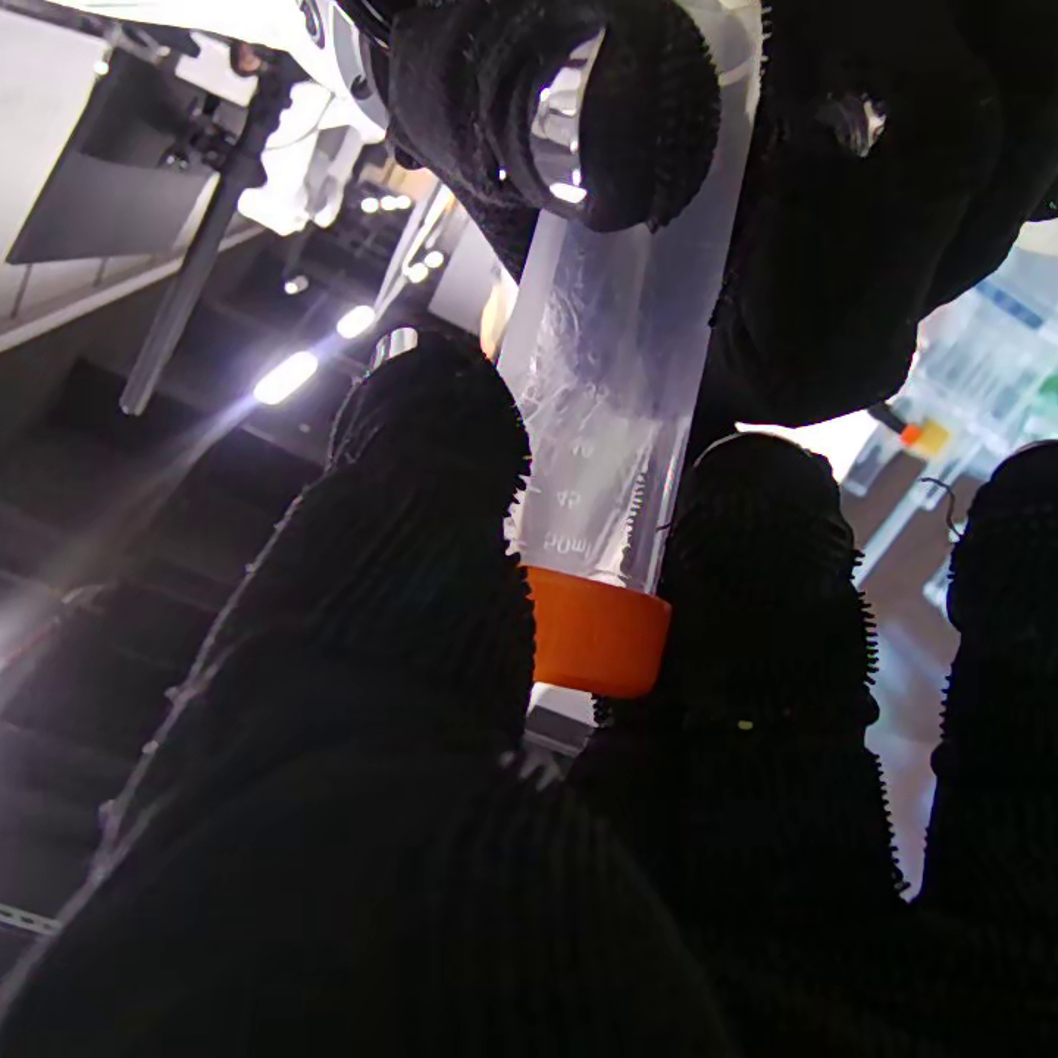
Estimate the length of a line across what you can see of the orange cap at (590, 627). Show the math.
Real size ≈ 1.5 cm
Opposite edges: (577, 688), (600, 583)
Size in the image = √((600 - 577)² + (688 - 583)²) = 107 px
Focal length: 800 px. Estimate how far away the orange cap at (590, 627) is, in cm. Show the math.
Distance from the camera = focal length · real size / size in the image = 800 · 1.5 / 107 = 11.2 cm
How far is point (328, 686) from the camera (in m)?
0.07
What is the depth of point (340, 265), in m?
5.19
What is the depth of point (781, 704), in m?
0.12
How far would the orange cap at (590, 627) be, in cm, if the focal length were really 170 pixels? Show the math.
Distance from the camera = focal length · real size / size in the image = 170 · 1.5 / 107 = 2.4 cm
